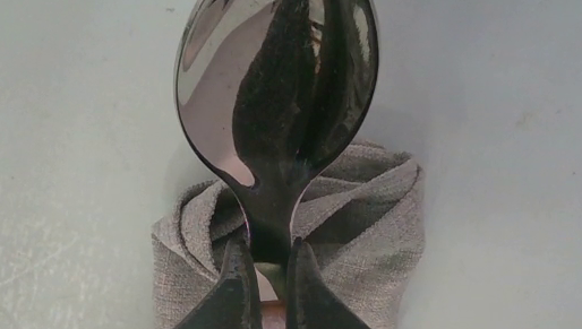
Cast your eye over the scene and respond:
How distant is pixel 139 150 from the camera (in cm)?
17.8

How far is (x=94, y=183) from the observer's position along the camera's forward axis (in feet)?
0.59

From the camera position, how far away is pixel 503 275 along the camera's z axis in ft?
0.65

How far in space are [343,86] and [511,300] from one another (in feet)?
0.45

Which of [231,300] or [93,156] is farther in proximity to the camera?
[93,156]

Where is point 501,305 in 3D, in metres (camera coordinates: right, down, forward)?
(0.087, 0.059, 0.200)

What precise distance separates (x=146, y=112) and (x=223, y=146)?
0.220 feet

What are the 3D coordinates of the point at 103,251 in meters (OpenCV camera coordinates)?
(-0.073, 0.034, 0.186)

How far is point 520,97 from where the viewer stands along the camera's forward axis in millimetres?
181

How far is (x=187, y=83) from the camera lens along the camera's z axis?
0.12 m

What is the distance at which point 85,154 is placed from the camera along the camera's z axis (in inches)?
6.96

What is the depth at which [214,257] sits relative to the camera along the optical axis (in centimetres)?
17.3

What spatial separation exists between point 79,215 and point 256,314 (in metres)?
0.12

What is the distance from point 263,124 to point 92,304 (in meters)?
0.12

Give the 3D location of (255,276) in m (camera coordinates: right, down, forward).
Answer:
(-0.008, 0.026, 0.111)

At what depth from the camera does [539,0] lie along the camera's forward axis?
17.4 centimetres

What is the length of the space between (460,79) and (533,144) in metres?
0.04

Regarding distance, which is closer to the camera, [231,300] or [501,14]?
[231,300]

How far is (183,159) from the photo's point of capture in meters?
0.18

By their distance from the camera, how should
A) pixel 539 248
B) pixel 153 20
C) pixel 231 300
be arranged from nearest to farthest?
1. pixel 231 300
2. pixel 153 20
3. pixel 539 248

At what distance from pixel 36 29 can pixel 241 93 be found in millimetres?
96

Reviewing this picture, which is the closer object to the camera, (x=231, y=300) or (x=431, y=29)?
(x=231, y=300)

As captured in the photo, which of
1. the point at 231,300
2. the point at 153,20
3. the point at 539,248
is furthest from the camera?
the point at 539,248
